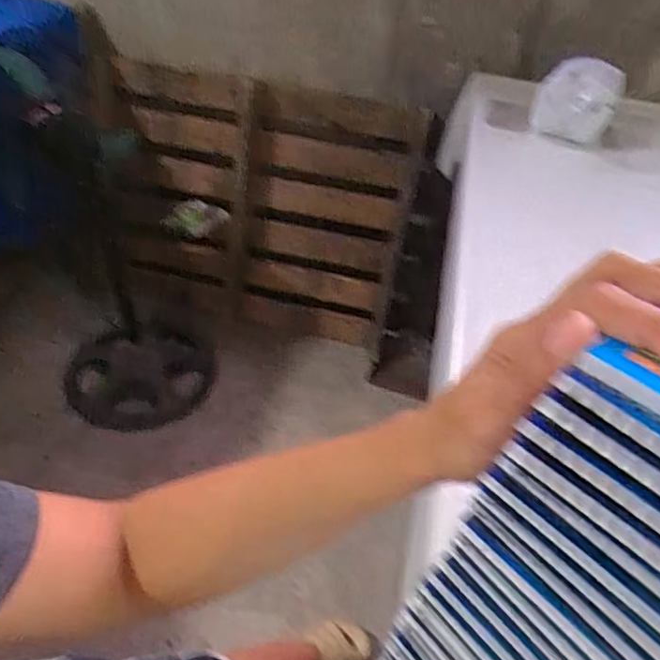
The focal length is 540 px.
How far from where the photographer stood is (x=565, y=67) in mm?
1055

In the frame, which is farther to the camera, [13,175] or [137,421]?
[137,421]

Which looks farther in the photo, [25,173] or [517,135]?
[25,173]

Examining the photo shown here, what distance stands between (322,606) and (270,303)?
89.4cm

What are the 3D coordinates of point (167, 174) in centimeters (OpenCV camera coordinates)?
(-46.9, -44.7, 157.0)

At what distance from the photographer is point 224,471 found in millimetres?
312

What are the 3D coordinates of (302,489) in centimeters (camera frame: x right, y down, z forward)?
(-1.5, 8.8, 29.4)

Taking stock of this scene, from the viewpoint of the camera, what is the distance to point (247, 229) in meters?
1.581

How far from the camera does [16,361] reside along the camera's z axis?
1473mm

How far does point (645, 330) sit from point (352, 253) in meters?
1.401

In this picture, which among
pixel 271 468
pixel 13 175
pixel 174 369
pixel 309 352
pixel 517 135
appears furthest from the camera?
pixel 309 352

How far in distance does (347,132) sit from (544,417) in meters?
1.384

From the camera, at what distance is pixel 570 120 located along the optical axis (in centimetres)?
102.3

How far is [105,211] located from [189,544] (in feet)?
5.162

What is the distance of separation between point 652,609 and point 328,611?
1068mm

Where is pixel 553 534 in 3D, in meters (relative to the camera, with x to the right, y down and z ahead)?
(0.080, 0.073, 0.192)

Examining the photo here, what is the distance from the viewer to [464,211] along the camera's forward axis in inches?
52.62

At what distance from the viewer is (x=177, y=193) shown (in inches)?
62.15

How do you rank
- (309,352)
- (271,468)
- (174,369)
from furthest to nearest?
(309,352), (174,369), (271,468)

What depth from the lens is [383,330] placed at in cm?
163.5

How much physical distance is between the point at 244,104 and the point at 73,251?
2.058 ft

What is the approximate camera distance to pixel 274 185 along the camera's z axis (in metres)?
1.523

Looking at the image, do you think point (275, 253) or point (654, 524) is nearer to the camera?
point (654, 524)
